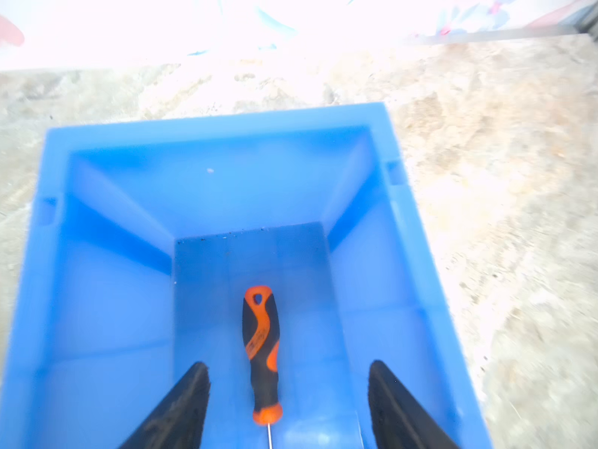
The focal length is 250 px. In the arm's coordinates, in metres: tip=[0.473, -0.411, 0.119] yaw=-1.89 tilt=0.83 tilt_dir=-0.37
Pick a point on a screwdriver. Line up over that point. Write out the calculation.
Screwdriver: pixel (261, 320)
Going straight down, the gripper lands at: (280, 353)
Gap right in the image: about -0.014 m
Gap up in the image: about 0.021 m
Image right, in the arm's axes = (cos(yaw), sin(yaw)) = (cos(-1.89), sin(-1.89)) = (-0.314, -0.949)
Image up, in the arm's axes = (-sin(yaw), cos(yaw)) = (0.949, -0.314)
Move = gap right * image right + gap up * image up = -0.014 * (-0.314, -0.949) + 0.021 * (0.949, -0.314) = (0.024, 0.007) m
Goal = tip + move = (0.473, -0.411) + (0.024, 0.007) = (0.497, -0.404) m
Length of the move = sqrt(0.024^2 + 0.007^2) = 0.025 m
Lined up before the move (within 0.02 m)? 0.025 >= 0.02, so no
